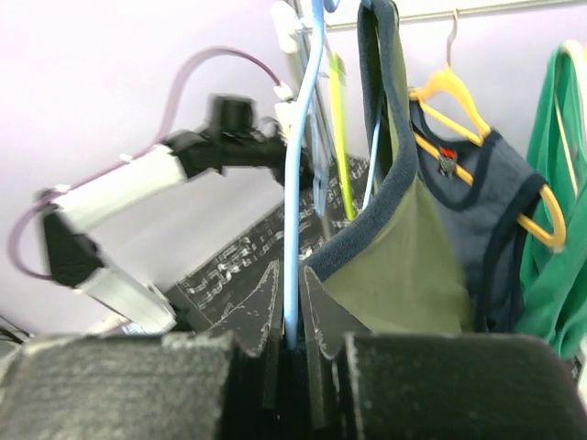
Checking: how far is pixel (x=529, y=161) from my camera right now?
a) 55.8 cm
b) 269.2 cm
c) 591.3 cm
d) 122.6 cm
a)
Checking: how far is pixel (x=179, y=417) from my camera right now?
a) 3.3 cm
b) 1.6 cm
a)
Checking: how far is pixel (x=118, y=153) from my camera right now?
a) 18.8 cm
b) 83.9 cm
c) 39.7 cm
b)
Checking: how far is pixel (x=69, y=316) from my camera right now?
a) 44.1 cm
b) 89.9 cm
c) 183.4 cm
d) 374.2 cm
b)
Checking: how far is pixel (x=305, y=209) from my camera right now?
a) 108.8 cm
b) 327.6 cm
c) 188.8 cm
a)
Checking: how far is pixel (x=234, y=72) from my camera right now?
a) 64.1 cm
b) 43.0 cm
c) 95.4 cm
c)
